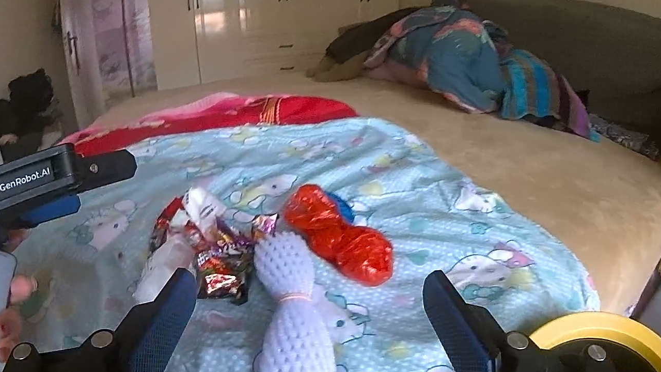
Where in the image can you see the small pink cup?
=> I'd need a view that shows the small pink cup, and this one doesn't.
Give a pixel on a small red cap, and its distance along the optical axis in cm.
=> I can't tell, because I don't see any small red cap.
What depth would a depth sensor at the camera report for the red crumpled plastic bag?
=> About 31.4 cm.
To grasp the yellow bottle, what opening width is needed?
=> This photo doesn't show any yellow bottle.
